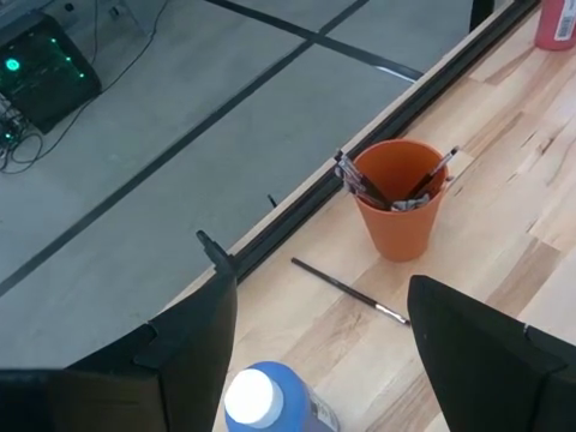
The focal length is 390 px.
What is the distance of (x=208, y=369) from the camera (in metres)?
0.08

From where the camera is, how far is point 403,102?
0.51 m

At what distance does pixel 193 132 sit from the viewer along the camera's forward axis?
2044mm

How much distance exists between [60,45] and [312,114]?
1.58m

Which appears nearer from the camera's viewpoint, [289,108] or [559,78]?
[559,78]

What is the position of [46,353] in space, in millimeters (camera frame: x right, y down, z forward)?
(-936, 532, 1501)

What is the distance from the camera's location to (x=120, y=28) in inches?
117.43

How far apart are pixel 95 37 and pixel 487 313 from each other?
11.246 ft

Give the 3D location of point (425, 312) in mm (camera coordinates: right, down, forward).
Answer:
(34, 24, 95)

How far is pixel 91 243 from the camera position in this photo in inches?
70.16

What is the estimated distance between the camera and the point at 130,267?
1.64 meters

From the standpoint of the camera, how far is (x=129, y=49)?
275.2cm

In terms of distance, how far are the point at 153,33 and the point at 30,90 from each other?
964mm

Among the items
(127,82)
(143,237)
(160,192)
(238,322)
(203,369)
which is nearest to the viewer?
(203,369)

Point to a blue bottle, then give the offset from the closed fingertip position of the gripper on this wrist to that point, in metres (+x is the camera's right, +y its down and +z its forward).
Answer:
(263, 402), offset (-0.025, 0.075, 0.088)

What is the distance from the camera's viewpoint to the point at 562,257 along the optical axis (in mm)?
356

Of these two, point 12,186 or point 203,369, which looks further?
point 12,186

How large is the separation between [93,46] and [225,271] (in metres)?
3.00
